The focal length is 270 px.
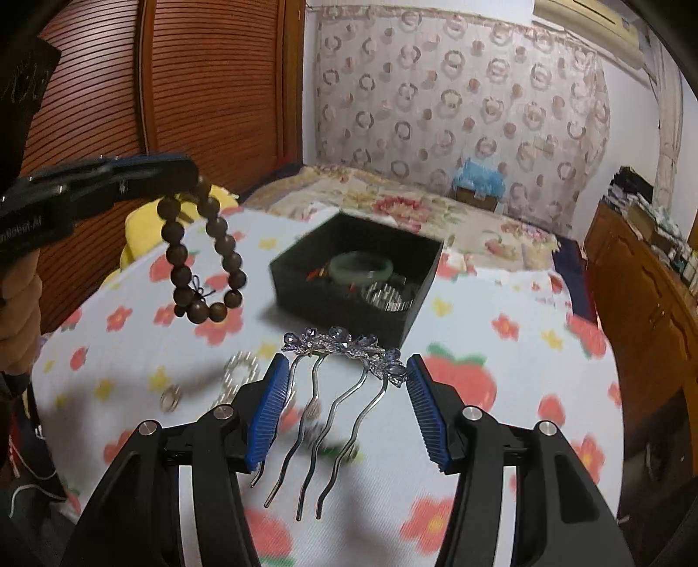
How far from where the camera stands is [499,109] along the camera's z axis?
4.318 feet

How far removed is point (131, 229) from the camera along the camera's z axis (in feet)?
1.59

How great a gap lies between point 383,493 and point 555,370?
8.20 inches

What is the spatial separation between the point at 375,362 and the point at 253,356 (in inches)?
5.52

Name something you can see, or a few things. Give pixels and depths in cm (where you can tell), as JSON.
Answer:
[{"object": "strawberry-print bed sheet", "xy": [508, 516]}, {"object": "black box", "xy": [349, 301], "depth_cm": 20.5}, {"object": "flowered sheet", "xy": [501, 349], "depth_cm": 23.2}, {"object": "jewelled hair comb", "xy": [340, 344], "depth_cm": 13.1}]

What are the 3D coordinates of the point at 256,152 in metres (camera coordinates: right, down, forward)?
(-0.426, -0.662, 1.082)

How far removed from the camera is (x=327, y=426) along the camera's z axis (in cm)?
18.0

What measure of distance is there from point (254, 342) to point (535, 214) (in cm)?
210.4

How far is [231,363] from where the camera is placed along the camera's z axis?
213 millimetres

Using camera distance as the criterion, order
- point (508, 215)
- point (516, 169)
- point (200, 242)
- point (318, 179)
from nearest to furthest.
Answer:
point (200, 242), point (318, 179), point (516, 169), point (508, 215)

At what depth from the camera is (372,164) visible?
2019 mm

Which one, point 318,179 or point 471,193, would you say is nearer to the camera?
point 318,179

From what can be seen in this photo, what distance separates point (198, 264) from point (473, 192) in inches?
70.29

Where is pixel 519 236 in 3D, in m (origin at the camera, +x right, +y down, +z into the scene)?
(0.779, -0.264, 1.022)

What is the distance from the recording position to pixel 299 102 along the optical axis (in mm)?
1789

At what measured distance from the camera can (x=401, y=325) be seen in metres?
0.19

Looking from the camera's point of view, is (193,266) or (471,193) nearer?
(193,266)

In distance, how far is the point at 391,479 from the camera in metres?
0.15
